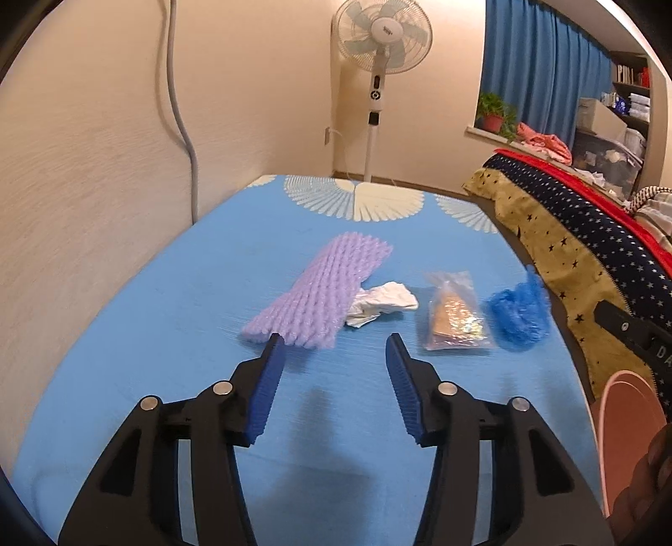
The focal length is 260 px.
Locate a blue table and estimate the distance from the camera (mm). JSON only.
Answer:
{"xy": [168, 315], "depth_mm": 191}

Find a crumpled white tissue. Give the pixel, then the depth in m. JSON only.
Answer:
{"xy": [384, 303], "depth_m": 0.207}

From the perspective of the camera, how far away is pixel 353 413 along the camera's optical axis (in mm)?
150

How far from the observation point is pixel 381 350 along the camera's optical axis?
7.61 inches

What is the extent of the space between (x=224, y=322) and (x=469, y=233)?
0.362m

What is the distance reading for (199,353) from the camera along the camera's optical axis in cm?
17.0

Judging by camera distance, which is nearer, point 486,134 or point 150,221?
point 150,221

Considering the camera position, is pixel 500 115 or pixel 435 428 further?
pixel 500 115

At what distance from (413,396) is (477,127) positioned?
1.795 m

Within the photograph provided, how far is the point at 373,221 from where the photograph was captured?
1.232ft

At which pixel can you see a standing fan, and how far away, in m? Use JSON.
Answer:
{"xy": [378, 63], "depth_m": 0.867}

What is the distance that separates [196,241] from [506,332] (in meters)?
0.355

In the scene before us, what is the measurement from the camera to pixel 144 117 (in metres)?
0.171

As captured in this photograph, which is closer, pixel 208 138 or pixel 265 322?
pixel 265 322

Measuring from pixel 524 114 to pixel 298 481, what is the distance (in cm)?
251.1

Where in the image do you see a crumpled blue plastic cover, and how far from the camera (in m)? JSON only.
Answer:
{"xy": [521, 313], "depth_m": 0.193}

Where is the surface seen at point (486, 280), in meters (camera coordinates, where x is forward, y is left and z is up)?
(0.273, -0.179, -0.007)

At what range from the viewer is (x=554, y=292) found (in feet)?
1.449

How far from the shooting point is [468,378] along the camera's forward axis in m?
0.173

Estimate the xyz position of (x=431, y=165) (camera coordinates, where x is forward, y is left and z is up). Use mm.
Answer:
(1336, -546, 632)

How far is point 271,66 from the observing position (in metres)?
0.394

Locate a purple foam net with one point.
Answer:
(319,290)
